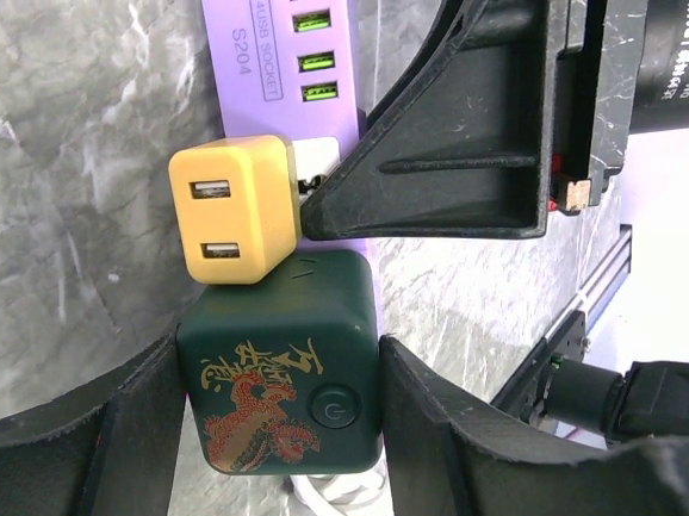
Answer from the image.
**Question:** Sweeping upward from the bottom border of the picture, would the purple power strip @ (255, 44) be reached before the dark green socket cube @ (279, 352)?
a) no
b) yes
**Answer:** a)

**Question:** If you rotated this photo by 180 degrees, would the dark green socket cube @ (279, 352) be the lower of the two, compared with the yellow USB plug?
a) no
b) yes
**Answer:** a)

